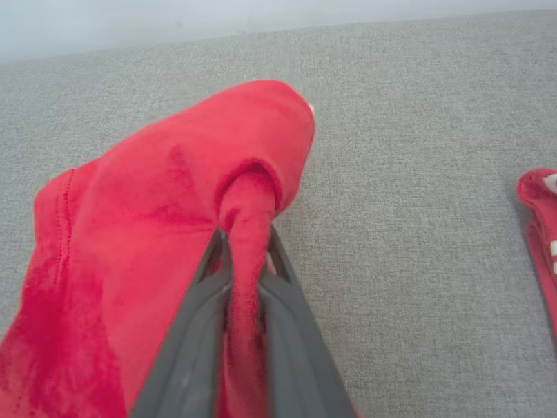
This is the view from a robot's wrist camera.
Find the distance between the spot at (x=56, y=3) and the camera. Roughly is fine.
Somewhere near 424 millimetres.
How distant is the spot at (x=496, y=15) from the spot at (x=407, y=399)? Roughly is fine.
Somewhere around 323 millimetres.
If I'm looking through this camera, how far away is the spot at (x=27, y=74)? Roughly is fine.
Roughly 315 millimetres.
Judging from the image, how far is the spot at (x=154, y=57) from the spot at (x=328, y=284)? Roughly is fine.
I get 263 millimetres.
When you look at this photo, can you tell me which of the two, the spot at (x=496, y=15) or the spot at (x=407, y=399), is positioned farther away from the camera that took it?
The spot at (x=496, y=15) lies farther out.
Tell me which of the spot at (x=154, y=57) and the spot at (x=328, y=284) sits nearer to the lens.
The spot at (x=328, y=284) is nearer the lens.
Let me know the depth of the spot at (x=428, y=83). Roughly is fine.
Estimated at 254 millimetres.
